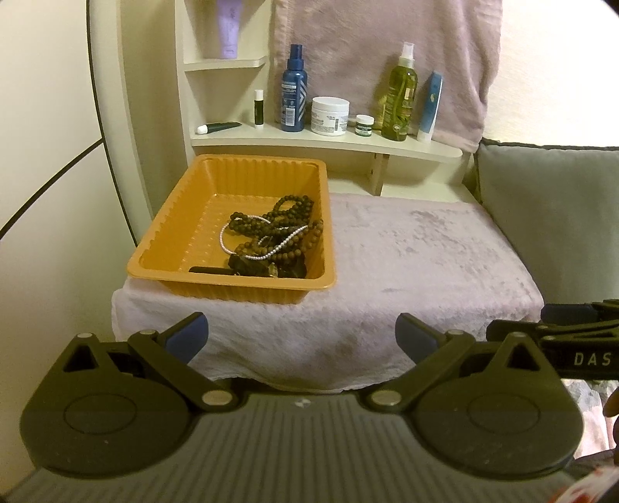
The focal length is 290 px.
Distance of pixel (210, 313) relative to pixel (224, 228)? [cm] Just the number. 13
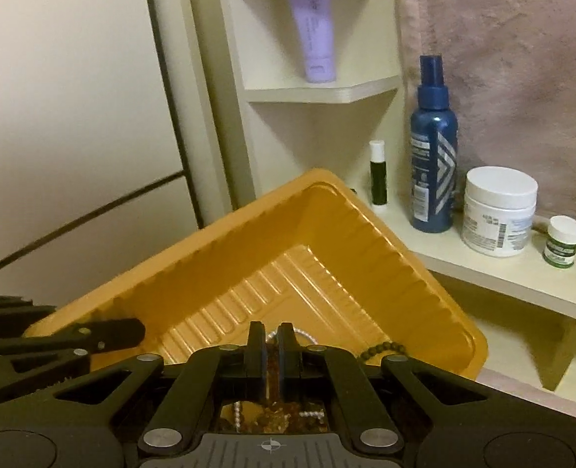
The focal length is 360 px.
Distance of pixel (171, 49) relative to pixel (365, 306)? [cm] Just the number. 43
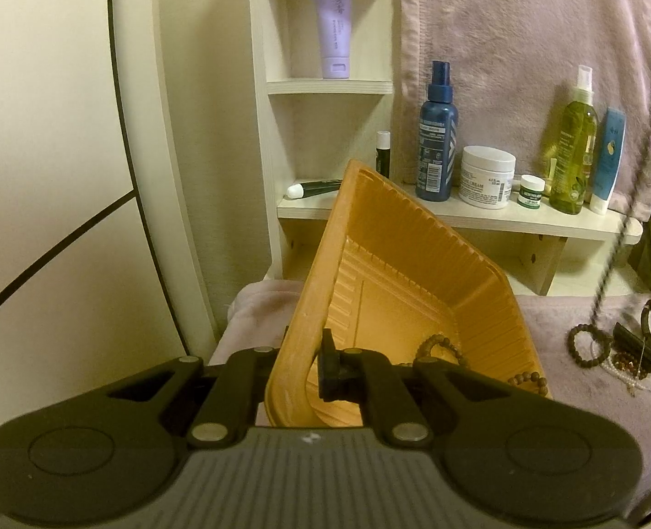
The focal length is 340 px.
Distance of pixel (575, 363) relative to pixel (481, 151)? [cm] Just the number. 25
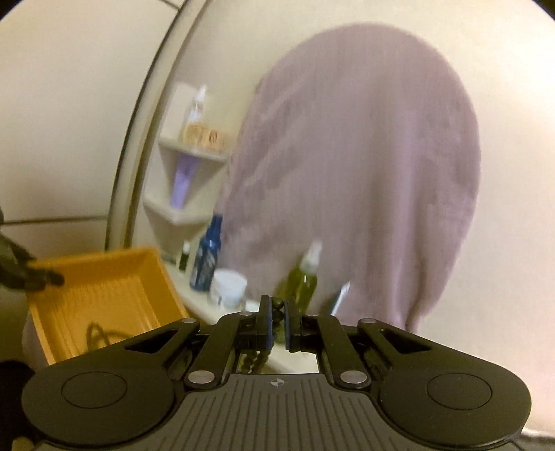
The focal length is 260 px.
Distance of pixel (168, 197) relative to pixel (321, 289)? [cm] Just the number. 38
